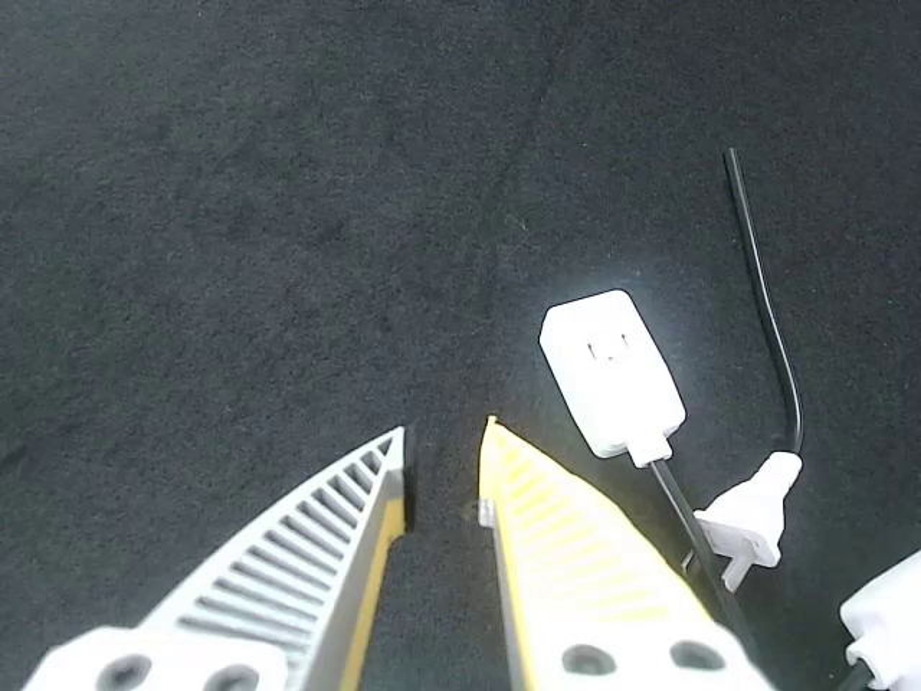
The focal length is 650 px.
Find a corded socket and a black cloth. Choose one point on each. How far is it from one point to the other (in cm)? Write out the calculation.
Corded socket: pixel (612, 375), depth: about 20.3 cm
Black cloth: pixel (295, 223), depth: about 25.2 cm
Difference across the image: about 12.3 cm
Depth difference = 25.2 - 20.3 = 4.9 cm
Distance = sqrt(difference across the image^2 + depth difference^2) = sqrt(12.3^2 + 4.9^2) = 13.2 cm
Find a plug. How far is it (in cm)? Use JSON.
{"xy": [743, 521], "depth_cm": 18.5}
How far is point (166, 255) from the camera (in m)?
0.245
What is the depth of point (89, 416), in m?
0.216
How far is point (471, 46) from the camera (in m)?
0.299
